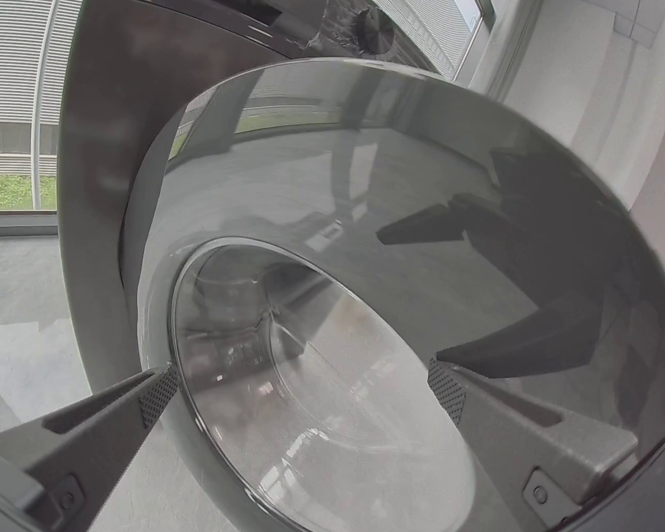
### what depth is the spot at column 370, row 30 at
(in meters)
0.244 m.

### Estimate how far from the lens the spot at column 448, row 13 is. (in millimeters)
1214 mm.

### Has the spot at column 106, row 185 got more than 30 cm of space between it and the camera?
No.

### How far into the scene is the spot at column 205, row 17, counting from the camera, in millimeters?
150 mm.

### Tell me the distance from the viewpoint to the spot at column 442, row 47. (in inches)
54.2 in.

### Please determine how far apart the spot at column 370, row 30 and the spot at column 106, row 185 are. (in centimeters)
33.6 cm.

